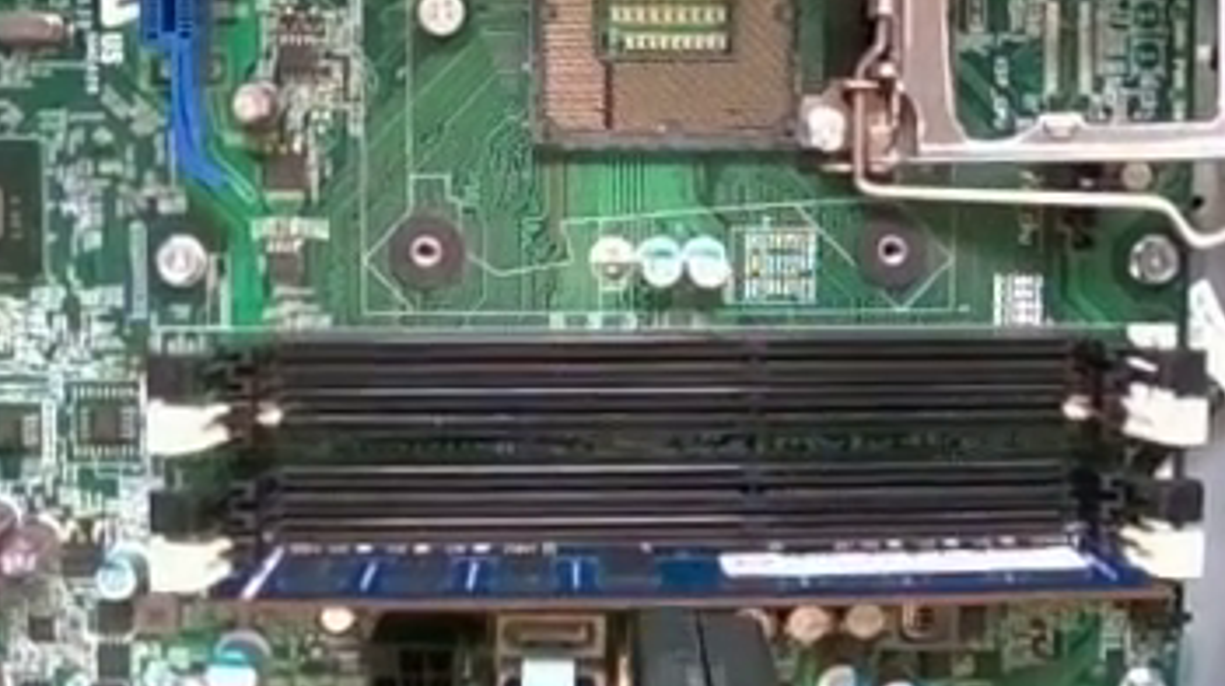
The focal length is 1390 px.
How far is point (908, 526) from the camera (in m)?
0.220
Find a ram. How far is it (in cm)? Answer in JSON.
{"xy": [684, 572], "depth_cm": 20.4}
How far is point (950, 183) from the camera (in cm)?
22.3
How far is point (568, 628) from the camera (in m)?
0.210
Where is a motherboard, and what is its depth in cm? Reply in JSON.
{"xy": [460, 180], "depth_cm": 22.1}
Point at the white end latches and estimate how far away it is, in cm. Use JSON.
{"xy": [1163, 411], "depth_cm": 21.0}
